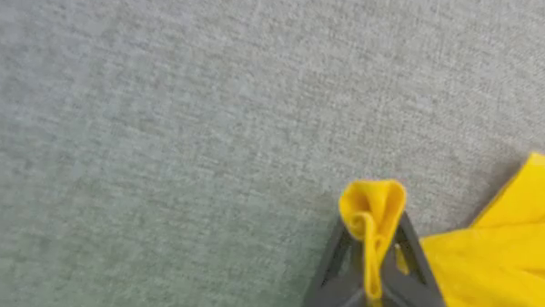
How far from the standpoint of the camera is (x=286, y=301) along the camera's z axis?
0.350 ft

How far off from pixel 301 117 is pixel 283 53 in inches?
0.69

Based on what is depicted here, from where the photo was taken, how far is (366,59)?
4.87 inches

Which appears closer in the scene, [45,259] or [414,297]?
[414,297]

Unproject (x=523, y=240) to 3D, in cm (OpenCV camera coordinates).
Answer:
(6.6, 2.3, 10.8)

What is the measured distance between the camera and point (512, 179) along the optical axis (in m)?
0.11

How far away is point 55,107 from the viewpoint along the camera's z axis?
0.11 m

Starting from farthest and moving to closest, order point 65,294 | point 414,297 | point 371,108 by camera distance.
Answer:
point 371,108, point 65,294, point 414,297

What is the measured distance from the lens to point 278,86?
0.385 ft

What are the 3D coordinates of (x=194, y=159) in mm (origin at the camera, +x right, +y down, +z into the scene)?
(-18, 2, 110)

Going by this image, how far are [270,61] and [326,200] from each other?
0.04 m

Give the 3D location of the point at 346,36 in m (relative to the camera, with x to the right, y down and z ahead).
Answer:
(0.020, -0.032, 0.124)

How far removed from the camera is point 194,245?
0.11 meters

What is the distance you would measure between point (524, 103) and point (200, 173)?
100mm

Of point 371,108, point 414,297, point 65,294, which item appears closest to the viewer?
point 414,297

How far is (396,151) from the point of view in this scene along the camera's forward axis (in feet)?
0.39

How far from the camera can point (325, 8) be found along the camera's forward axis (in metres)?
0.12

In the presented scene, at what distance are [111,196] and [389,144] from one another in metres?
0.07

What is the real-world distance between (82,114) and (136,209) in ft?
0.08

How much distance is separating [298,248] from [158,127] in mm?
43

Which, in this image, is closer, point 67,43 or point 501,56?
point 67,43

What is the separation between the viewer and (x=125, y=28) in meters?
0.12

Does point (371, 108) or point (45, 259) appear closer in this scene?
point (45, 259)
